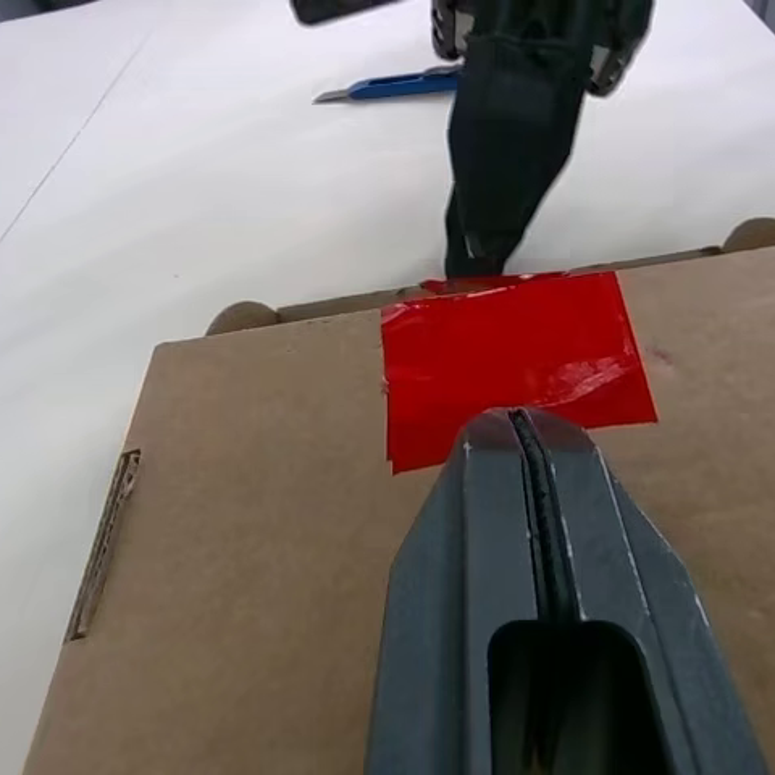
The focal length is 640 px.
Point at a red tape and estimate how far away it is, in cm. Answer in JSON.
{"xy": [548, 343], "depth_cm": 12.1}
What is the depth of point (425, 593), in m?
0.062
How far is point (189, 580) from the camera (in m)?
0.106
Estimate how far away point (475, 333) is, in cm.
12.4
